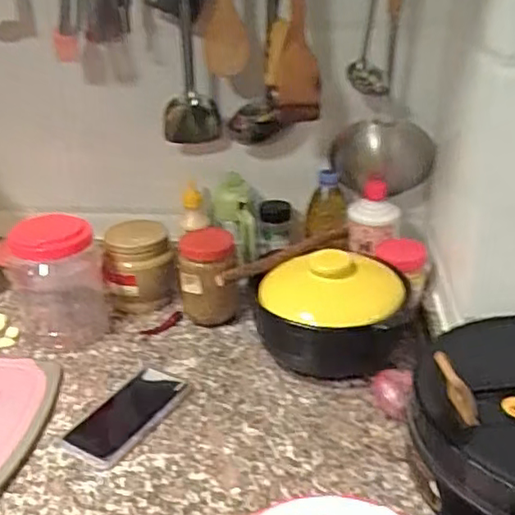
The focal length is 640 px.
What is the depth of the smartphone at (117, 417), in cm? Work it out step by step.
Opposite edges: (81, 457), (177, 376)
True size across the line of sight ~ 15.6 cm
Size in the image = sqrt((177 - 81)**2 + (457 - 376)**2) = 126 px
Depth = focal length * true size / size in the image = 640 * 15.6 / 126 = 79.2 cm
